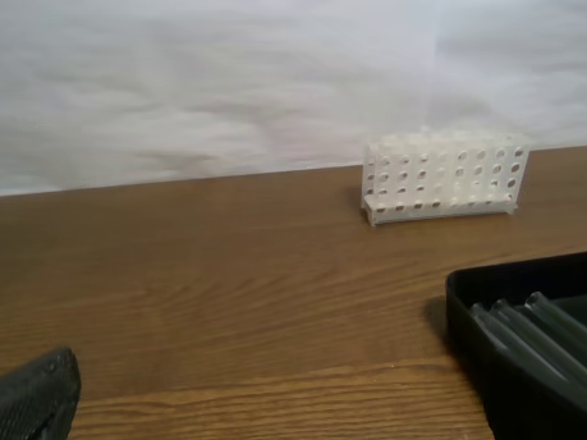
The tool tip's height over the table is 177 millimetres.
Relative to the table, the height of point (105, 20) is 228 millimetres.
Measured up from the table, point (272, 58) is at 167 millimetres.
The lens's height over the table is 257 millimetres.
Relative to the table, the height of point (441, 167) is 67 millimetres.
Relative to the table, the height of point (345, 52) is 168 millimetres.
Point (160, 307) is 0 millimetres above the table.
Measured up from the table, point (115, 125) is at 93 millimetres.
